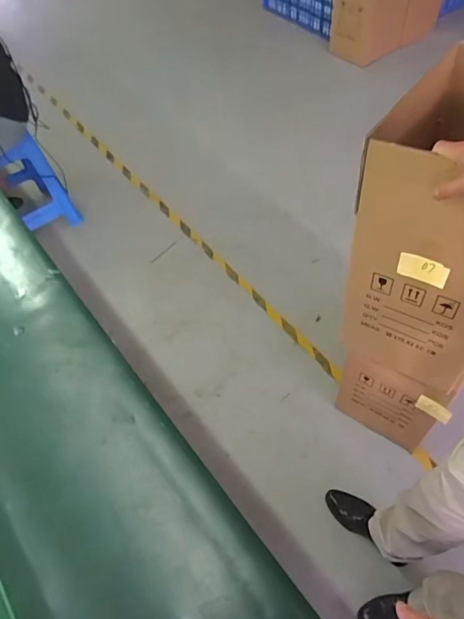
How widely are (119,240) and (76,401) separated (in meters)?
1.748

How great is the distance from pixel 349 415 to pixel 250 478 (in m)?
0.392

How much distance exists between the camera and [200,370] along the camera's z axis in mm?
1568

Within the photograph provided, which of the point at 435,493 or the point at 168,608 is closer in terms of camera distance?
the point at 168,608

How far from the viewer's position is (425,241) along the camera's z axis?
0.756 m

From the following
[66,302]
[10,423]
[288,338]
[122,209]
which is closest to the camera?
[10,423]

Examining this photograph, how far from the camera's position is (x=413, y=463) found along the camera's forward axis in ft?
4.158

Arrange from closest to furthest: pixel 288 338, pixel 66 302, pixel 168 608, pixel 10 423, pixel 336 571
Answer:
1. pixel 168 608
2. pixel 10 423
3. pixel 66 302
4. pixel 336 571
5. pixel 288 338

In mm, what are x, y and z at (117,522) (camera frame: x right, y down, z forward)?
(-163, 309, 601)

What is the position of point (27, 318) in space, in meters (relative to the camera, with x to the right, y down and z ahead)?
(-0.396, 0.026, 0.863)

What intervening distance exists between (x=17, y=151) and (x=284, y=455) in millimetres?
1541

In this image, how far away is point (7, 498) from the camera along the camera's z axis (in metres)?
0.630

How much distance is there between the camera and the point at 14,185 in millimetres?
2155

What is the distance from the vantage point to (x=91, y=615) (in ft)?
1.730

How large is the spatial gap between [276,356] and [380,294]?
2.429ft

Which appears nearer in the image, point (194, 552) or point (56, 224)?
point (194, 552)

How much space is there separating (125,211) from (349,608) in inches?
83.76

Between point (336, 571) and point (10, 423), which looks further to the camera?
point (336, 571)

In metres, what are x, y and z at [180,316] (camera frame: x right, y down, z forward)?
(-0.198, 0.042, 1.726)

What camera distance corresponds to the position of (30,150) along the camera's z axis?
6.047ft

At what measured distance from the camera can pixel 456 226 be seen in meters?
0.716

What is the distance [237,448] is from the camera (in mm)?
1374

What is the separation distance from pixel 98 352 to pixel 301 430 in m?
0.846
